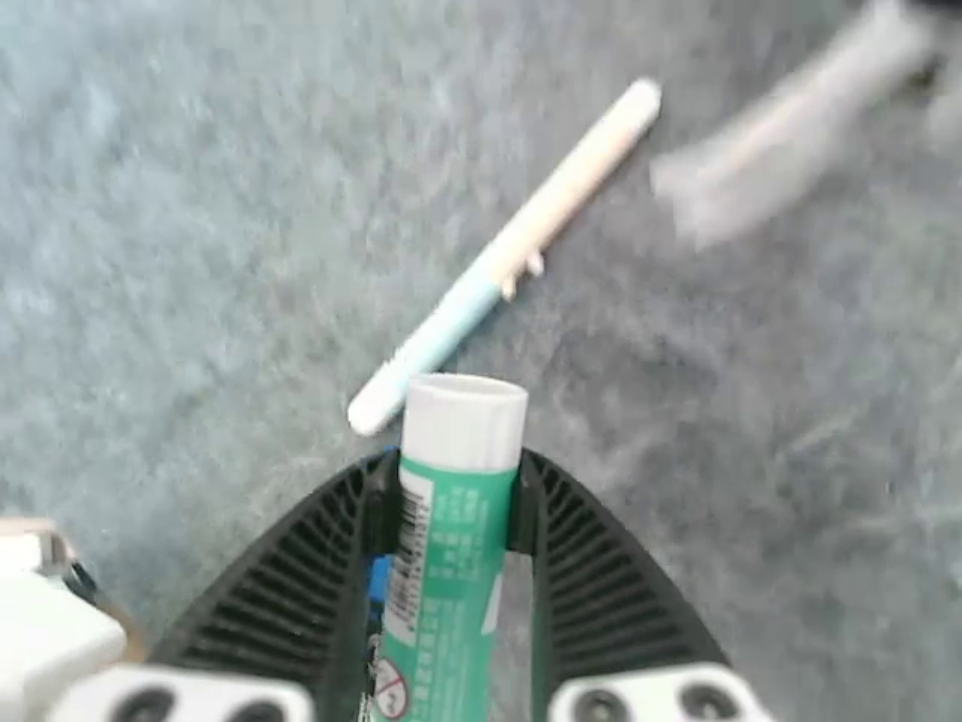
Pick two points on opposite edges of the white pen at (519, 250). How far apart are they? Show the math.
Physical span ≈ 15.8 cm
Edge pixels: (359, 432), (660, 92)
Apparent span = sqrt((660 - 359)^2 + (432 - 92)^2) = 454 px
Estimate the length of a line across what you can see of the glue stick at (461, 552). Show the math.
Physical span ≈ 1.9 cm
Edge pixels: (399, 545), (503, 558)
Apparent span = sqrt((503 - 399)^2 + (558 - 545)^2) = 105 px
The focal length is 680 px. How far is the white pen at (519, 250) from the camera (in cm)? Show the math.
Distance = focal length * physical span / apparent span = 680 * 15.8 / 454 = 23.7 cm
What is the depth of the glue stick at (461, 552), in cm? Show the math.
Distance = focal length * physical span / apparent span = 680 * 1.9 / 105 = 12.3 cm
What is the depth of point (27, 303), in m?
0.237
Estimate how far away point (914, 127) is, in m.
0.238
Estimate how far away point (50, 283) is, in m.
0.238
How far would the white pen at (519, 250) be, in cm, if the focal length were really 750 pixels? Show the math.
Distance = focal length * physical span / apparent span = 750 * 15.8 / 454 = 26.1 cm
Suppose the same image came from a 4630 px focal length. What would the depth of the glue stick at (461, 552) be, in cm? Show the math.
Distance = focal length * physical span / apparent span = 4630 * 1.9 / 105 = 83.8 cm
